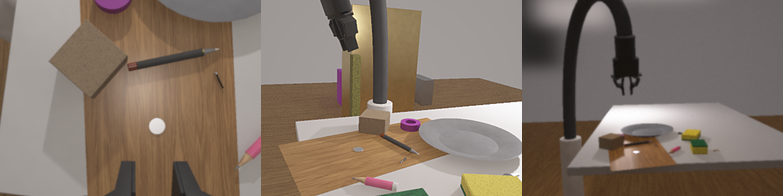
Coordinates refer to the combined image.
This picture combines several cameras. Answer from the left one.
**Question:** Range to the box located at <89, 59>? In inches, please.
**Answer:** 13.0in, roughly.

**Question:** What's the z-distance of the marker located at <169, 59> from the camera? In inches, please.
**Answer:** It's roughly 14.4in from the lens.

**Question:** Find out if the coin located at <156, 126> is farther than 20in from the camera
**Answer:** no

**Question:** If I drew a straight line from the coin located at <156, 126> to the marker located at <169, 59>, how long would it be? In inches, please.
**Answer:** Best guess: 3.8in.

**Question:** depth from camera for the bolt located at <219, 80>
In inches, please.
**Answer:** Roughly 14.8in from the viewpoint.

